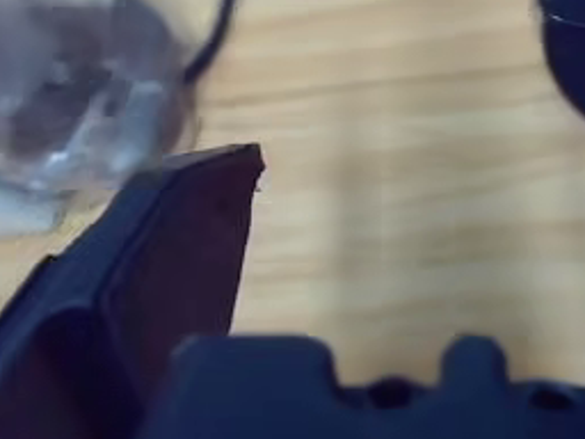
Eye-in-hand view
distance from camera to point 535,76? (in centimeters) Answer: approx. 27.4 cm
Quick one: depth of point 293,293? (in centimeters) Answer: approx. 30.1 cm
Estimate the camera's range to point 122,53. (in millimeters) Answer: approx. 286 mm
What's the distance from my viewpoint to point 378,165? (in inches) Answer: approx. 11.6 in
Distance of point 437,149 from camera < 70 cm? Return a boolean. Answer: true
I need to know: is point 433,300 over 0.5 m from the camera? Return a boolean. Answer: false
